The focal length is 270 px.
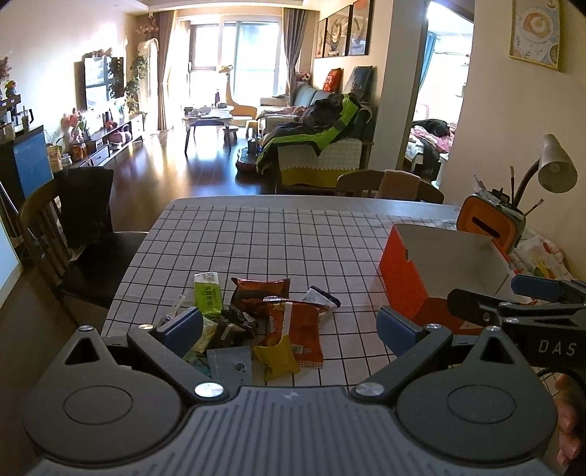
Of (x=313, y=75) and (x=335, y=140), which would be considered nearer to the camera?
(x=335, y=140)

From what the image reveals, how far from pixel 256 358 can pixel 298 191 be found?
2034 mm

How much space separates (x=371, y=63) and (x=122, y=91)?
11.749 ft

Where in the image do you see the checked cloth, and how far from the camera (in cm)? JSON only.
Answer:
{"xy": [293, 241], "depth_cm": 62.8}

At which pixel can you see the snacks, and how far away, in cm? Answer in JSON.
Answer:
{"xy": [295, 329], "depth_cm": 38.7}

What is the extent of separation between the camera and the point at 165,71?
3576 mm

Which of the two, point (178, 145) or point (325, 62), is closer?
point (325, 62)

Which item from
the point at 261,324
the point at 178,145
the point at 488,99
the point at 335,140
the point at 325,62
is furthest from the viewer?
the point at 178,145

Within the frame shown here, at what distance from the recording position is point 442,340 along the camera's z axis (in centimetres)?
7.8

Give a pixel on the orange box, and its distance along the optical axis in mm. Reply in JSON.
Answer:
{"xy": [432, 278], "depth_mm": 549}

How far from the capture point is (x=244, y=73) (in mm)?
4066

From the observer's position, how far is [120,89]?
306.9cm

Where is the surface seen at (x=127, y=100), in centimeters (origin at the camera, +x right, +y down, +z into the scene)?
(-261.4, -229.6, 338.4)

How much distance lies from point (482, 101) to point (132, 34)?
4786mm

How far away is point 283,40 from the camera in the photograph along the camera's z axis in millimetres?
3704

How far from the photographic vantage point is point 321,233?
0.665 m

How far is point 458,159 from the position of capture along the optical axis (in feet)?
3.971

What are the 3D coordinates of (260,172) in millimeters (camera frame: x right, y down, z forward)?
(-258, -613, 2295)

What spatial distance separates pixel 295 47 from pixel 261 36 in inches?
25.06

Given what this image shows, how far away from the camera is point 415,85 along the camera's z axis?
192.5 centimetres
